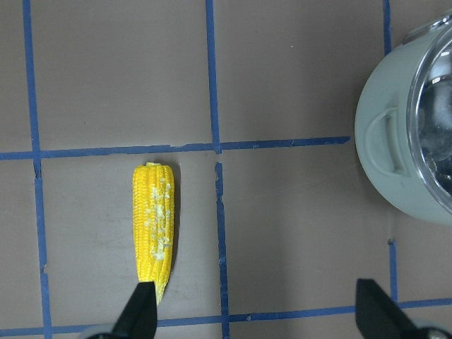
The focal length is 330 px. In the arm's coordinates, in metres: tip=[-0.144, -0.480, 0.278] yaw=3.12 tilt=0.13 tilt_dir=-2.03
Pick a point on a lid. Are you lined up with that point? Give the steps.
Lid: at (429, 109)
Going straight down, the gripper lands at: (227, 214)
Error right in the picture ~ 0.248 m
Error up in the picture ~ 0.128 m
Picture right, in the arm's axes = (cos(yaw), sin(yaw)) = (cos(3.12), sin(3.12)) = (-1.000, 0.022)
Picture up, in the arm's axes = (-sin(yaw), cos(yaw)) = (-0.022, -1.000)
Move = error right * picture right + error up * picture up = 0.248 * (-1.000, 0.022) + 0.128 * (-0.022, -1.000) = (-0.251, -0.123) m
New position = tip + move = (-0.144, -0.480) + (-0.251, -0.123) = (-0.395, -0.603) m
Length of the move = sqrt((-0.251)**2 + (-0.123)**2) = 0.280 m
Lined up (within 0.02 m)? 0.280 >= 0.02, so no
